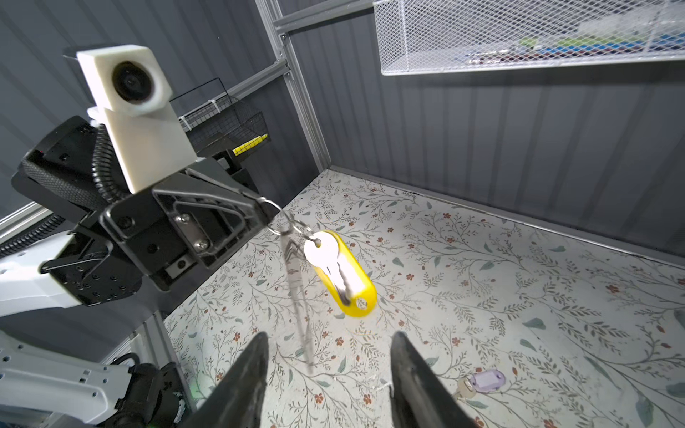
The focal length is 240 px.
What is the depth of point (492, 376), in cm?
37.7
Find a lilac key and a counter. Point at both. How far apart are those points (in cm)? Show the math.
Lilac key: at (487, 381), depth ≈ 37.4 cm
Counter: at (519, 277), depth ≈ 46.7 cm
Offset in the image plane ≈ 17.6 cm
Depth offset = 46.7 − 37.4 = 9.3 cm
Distance = √(offset in the image plane² + depth offset²) = √(17.6² + 9.3²) = 19.9 cm
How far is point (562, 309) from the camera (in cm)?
41.1
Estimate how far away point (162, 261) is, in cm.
16.9
